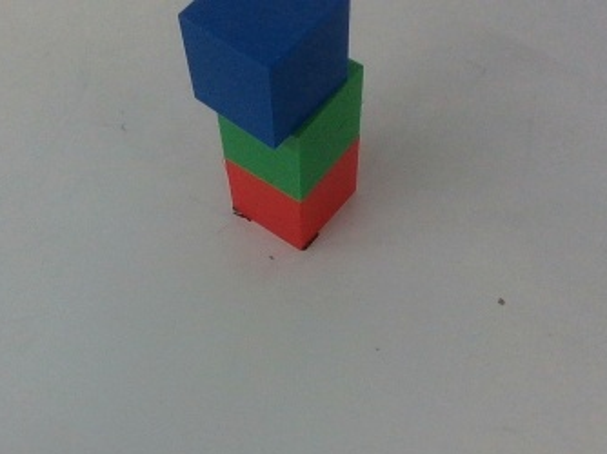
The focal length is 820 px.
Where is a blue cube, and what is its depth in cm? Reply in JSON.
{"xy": [264, 44], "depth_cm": 32.9}
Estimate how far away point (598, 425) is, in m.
0.393
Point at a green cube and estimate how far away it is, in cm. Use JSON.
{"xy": [291, 164], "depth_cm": 39.0}
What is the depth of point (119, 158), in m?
0.504
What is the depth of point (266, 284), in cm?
45.3
